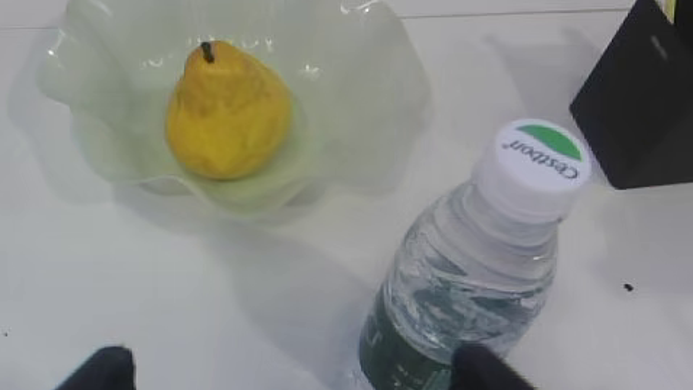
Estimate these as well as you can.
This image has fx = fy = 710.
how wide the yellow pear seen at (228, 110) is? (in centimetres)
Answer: 7.0
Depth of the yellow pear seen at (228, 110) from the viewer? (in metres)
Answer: 0.375
